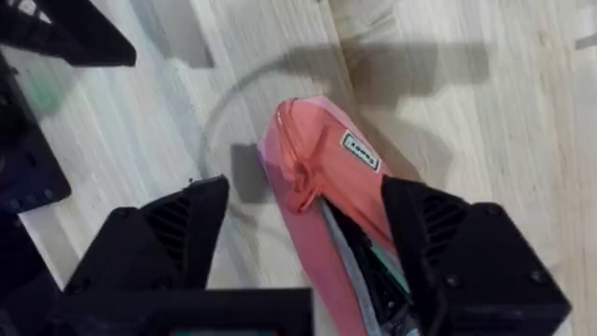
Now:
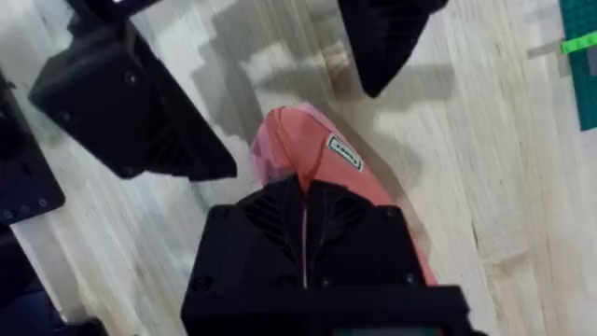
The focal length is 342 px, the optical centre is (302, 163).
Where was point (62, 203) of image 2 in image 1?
[68, 195]
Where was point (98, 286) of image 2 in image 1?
hidden
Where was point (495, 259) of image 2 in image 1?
hidden
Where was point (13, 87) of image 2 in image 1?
[17, 74]
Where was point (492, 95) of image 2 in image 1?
[531, 91]
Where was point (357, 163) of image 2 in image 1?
[374, 163]
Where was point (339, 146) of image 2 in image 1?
[354, 144]
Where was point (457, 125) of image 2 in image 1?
[488, 123]
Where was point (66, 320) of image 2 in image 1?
hidden
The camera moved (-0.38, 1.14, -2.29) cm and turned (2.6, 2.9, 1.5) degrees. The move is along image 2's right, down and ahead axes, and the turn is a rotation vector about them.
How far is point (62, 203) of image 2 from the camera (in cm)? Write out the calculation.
Match in image 1: (68, 195)
Lens distortion: small
With the camera's turn undone = (68, 195) rotated by (-2.6, -2.9, -1.5) degrees = (41, 219)
Shift in x = 41 − 62 = -21 px
Pixels from centre = 41 − 302 = -261 px
Depth = (focal length × move right − pixels from centre × move ahead) ÷ shift = (342 × (-0.38) − (-261) × (-2.29)) ÷ (-21) = (-129.96 − 597.69) ÷ (-21) = -727.65 ÷ (-21) = 34.6 cm
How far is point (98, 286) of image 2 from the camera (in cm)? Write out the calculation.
Match in image 1: hidden, so can't triangulate
Depth ≈ 36.6 cm
